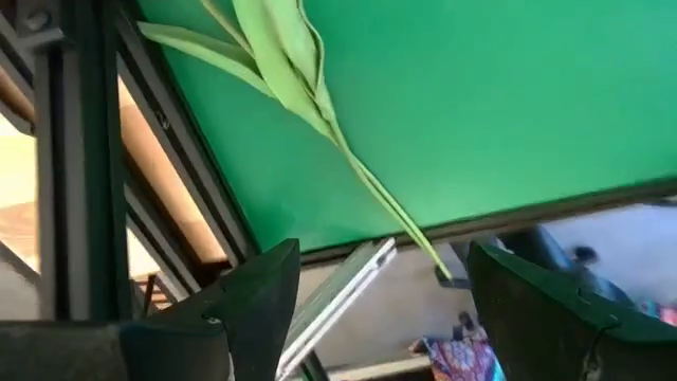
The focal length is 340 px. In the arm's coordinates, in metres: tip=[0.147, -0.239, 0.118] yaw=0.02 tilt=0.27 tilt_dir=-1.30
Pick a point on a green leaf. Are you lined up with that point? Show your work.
Green leaf: pixel (219, 53)
Going straight down, the gripper lands at: (343, 104)
Gap right in the picture ≈ -0.069 m
Gap up in the picture ≈ 0.033 m
Picture right, in the arm's axes = (cos(yaw), sin(yaw)) = (cos(0.02), sin(0.02)) = (1.000, 0.020)
Picture up, in the arm's axes = (-sin(yaw), cos(yaw)) = (-0.020, 1.000)
Move = gap right × picture right + gap up × picture up = -0.069 × (1.000, 0.020) + 0.033 × (-0.020, 1.000) = (-0.070, 0.032) m
Target = tip + move = (0.147, -0.239) + (-0.070, 0.032) = (0.077, -0.207) m
Length of the move = √((-0.070)² + 0.032²) = 0.077 m
Lined up (within 0.02 m)? 0.077 ≥ 0.02, so no
